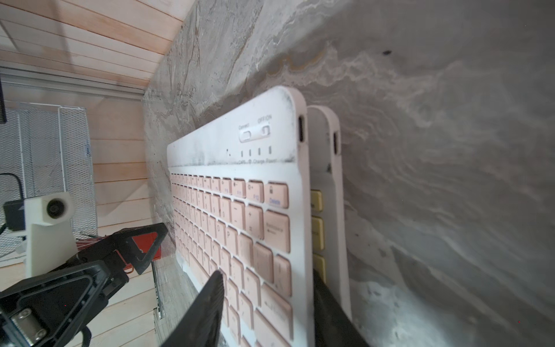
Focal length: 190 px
[request] How far does the camera sit from pixel (233, 299)?
[reply] The camera sees pixel (233, 299) at a depth of 5.0 in.
[request] As seen in the photo, which lies farther from the camera: pixel (329, 254) or pixel (69, 162)?
[reply] Of pixel (329, 254) and pixel (69, 162), the one farther from the camera is pixel (69, 162).
[request] Say the depth of pixel (301, 335).
[reply] In camera coordinates, pixel (301, 335) has a depth of 3.0 in.
[request] Pixel (54, 298) is less than 4 in from camera, true?
[reply] Nope.
[request] Is the separation between pixel (206, 64) and the camera under 15 in?
[reply] Yep.
[request] how far away is pixel (233, 299) from pixel (301, 335)
[reply] The Euclidean distance from pixel (301, 335) to pixel (233, 299) measures 2.4 in.
